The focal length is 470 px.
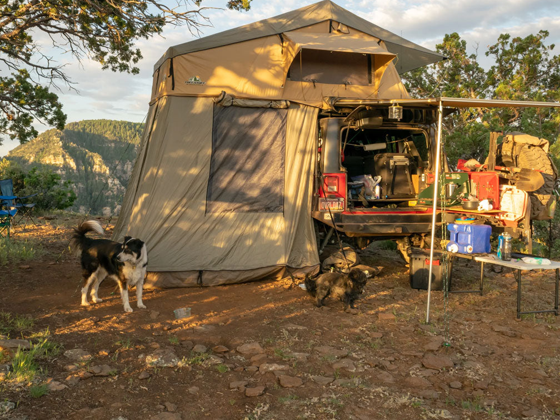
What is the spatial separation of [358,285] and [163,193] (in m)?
2.88

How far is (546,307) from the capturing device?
6.11 meters

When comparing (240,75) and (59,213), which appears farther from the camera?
(59,213)

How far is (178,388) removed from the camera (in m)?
3.56

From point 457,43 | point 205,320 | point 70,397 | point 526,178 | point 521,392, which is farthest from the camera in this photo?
point 457,43

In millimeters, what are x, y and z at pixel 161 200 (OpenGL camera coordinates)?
(-1654, 128, -6378)

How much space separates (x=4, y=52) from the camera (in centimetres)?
855

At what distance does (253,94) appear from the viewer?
22.0 ft

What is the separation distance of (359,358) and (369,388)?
60cm

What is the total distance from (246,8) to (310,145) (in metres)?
2.33

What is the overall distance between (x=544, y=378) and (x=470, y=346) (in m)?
0.71

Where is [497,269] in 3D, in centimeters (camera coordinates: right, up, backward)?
(356, -98, -821)

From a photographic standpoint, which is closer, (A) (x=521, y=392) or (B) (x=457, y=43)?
(A) (x=521, y=392)

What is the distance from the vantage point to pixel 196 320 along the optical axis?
5132 mm

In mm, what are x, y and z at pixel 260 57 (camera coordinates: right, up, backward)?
(-297, 2233, -6746)

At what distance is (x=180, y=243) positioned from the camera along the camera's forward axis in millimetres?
6427

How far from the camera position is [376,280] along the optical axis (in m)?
7.27

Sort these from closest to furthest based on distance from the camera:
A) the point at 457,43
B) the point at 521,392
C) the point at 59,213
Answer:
the point at 521,392
the point at 59,213
the point at 457,43

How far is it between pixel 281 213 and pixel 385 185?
7.01 feet

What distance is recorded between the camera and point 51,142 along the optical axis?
122 ft

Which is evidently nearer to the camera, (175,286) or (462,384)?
(462,384)

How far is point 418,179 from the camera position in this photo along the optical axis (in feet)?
25.8

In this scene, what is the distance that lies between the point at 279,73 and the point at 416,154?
2.77 meters
